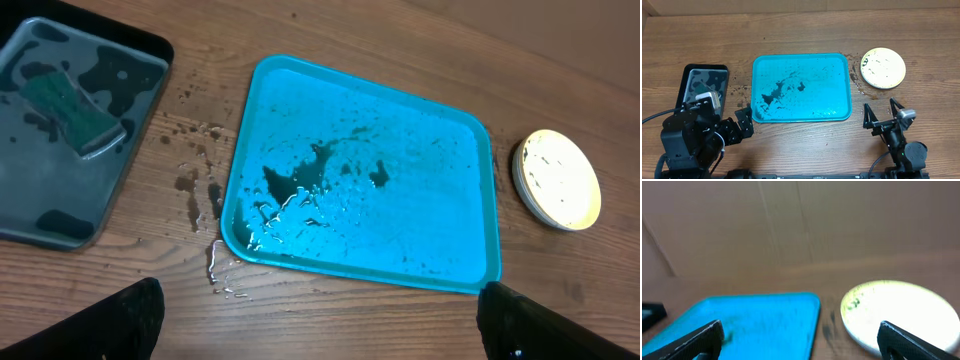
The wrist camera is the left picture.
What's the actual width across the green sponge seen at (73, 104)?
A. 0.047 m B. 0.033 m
A
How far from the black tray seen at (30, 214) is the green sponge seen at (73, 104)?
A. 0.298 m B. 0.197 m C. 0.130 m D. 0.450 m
C
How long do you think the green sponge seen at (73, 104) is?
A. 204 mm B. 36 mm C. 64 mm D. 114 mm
D
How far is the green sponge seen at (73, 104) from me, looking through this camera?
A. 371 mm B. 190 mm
A
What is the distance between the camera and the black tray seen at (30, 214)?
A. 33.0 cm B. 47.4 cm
A
